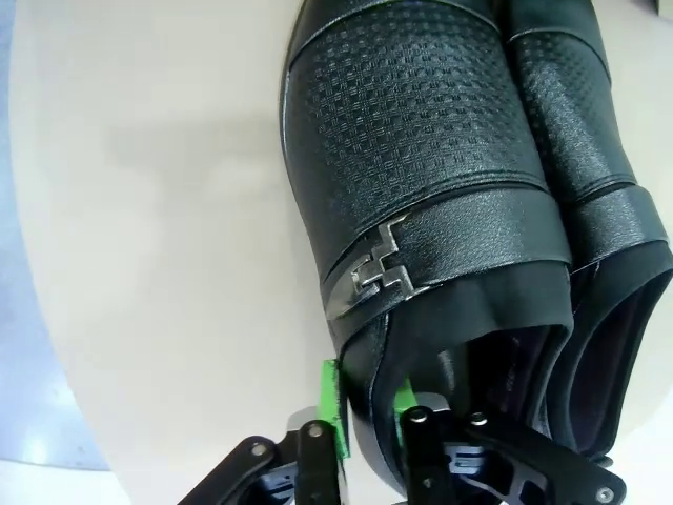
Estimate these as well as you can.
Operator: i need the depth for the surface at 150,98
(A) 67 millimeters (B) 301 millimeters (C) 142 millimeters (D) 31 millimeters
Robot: (C)
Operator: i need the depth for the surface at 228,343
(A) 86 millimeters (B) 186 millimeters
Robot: (B)
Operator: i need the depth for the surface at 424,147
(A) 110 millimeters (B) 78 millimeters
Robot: (A)
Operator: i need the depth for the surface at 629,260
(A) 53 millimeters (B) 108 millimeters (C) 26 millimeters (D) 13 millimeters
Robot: (B)
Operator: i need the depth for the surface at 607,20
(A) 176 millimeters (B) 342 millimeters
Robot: (A)
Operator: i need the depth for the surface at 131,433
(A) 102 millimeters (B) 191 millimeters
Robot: (B)
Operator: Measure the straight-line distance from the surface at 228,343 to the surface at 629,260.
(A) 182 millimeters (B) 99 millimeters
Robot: (A)
